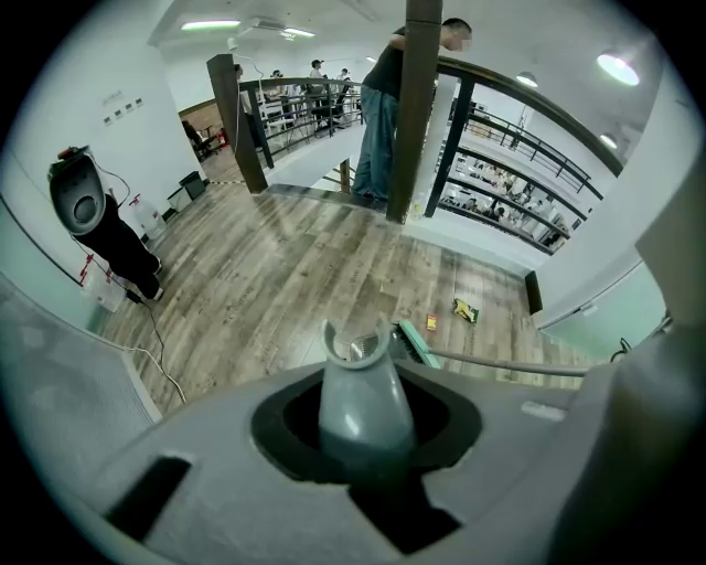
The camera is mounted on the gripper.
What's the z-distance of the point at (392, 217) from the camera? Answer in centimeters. Around 118.3 cm.
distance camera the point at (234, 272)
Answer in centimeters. The depth is 97.0 cm.
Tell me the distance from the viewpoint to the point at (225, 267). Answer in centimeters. Its depth is about 98.8 cm.
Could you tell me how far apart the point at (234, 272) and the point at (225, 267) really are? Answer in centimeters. That's roughly 10.5 cm.
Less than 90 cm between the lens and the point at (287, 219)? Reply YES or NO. NO.
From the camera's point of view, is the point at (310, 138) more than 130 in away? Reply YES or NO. NO.
